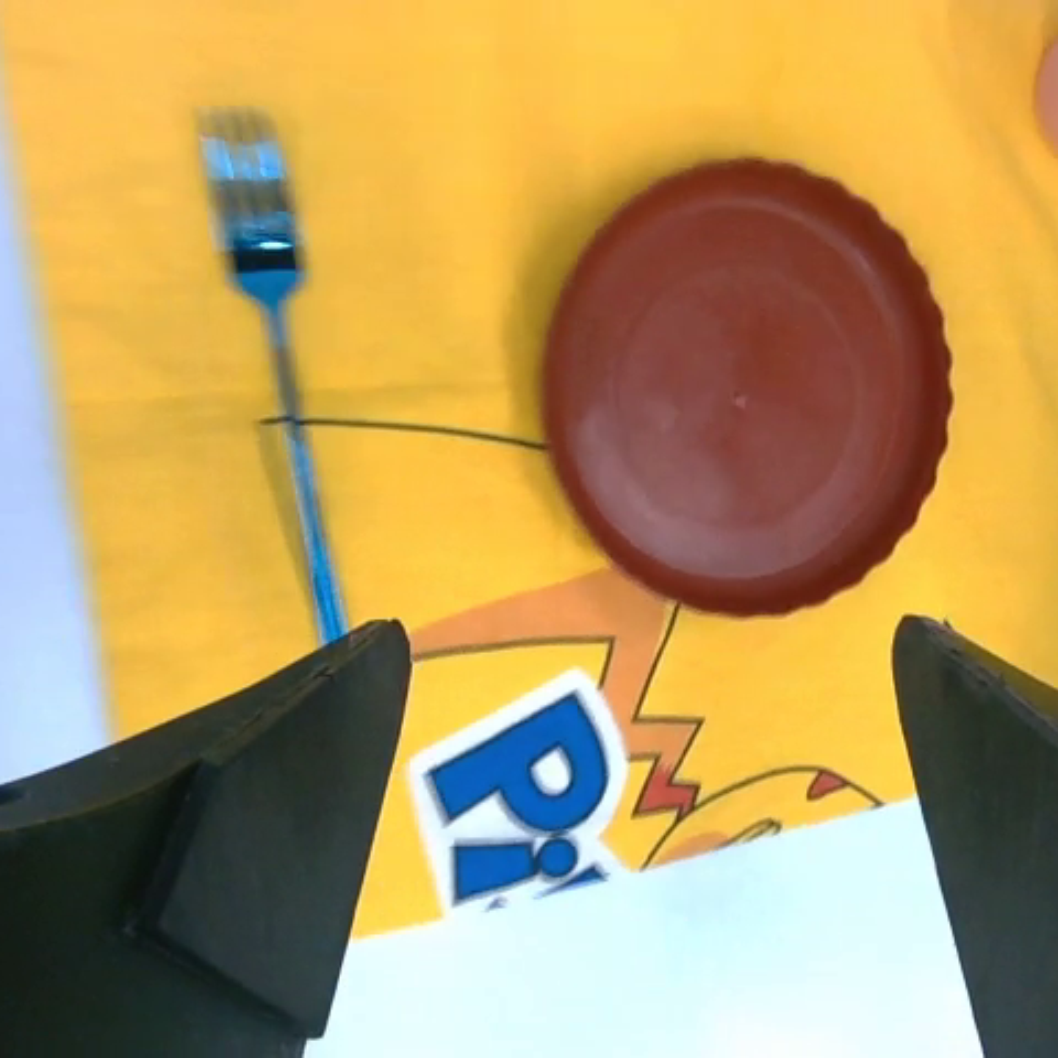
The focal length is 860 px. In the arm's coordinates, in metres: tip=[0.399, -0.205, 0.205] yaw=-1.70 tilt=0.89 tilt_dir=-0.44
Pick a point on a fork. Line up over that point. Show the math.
Fork: pixel (245, 166)
Where the gripper would land: (484, 566)
Gap right in the image: about -0.078 m
Gap up in the image: about 0.135 m
Image right, in the arm's axes = (cos(yaw), sin(yaw)) = (cos(-1.70), sin(-1.70)) = (-0.129, -0.992)
Image up, in the arm's axes = (-sin(yaw), cos(yaw)) = (0.992, -0.129)
Move = gap right * image right + gap up * image up = -0.078 * (-0.129, -0.992) + 0.135 * (0.992, -0.129) = (0.144, 0.060) m
Goal = tip + move = (0.399, -0.205) + (0.144, 0.060) = (0.543, -0.145) m
Length of the move = sqrt(0.144^2 + 0.060^2) = 0.156 m
Already lined up (within 0.02 m)? 0.156 >= 0.02, so no
